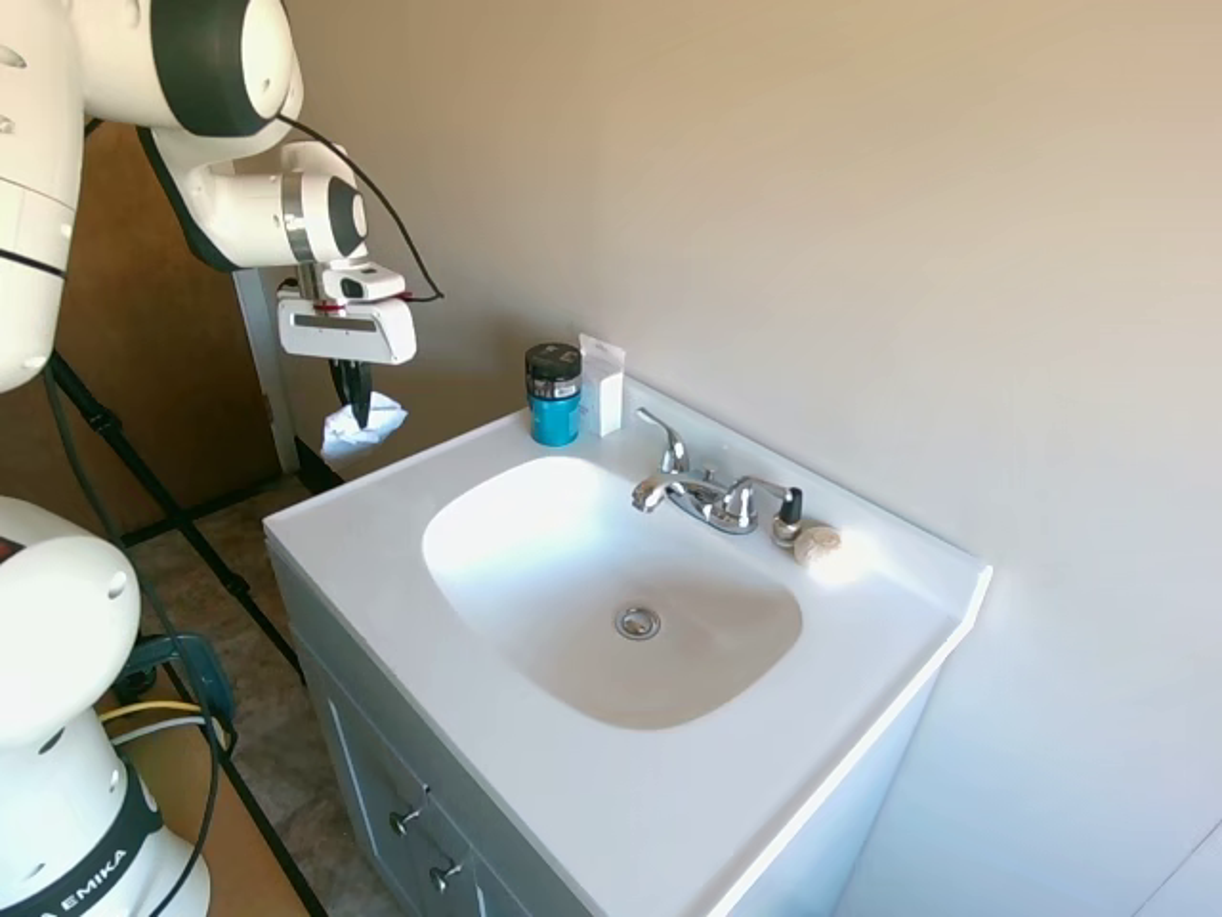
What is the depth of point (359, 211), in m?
0.831
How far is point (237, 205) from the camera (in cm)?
76.6
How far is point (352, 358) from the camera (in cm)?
94.1
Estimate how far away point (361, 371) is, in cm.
96.0
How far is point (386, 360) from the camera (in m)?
0.915
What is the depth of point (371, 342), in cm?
91.6
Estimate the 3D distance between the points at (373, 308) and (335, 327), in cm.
8.2
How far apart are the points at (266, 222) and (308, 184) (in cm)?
5.8
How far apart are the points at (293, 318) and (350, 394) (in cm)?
12.0
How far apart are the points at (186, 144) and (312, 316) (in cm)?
34.9
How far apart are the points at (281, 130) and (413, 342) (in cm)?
33.8
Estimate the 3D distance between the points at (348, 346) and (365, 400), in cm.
7.9
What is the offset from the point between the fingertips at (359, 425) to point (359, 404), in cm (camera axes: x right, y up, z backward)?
0.9, 2.6, 2.6
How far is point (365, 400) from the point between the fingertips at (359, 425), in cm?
3.9
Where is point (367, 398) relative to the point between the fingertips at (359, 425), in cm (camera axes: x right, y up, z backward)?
1.5, 3.4, 1.6
